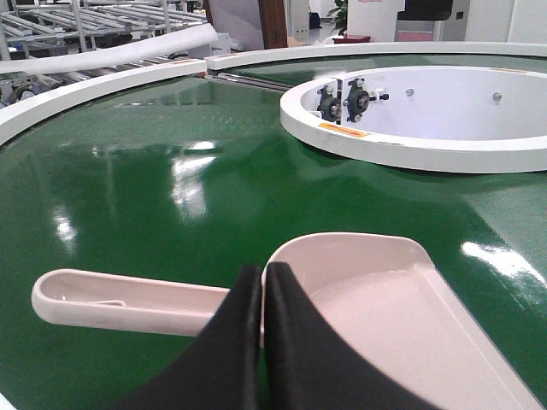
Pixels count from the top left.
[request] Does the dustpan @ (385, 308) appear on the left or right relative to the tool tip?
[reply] Right, I think.
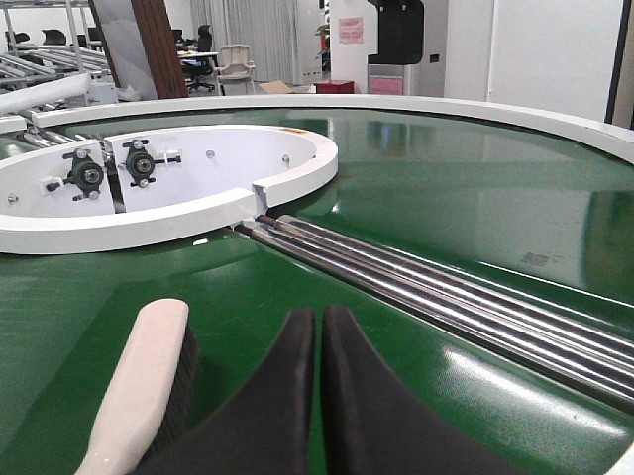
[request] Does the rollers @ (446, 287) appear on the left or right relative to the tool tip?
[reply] Right, I think.
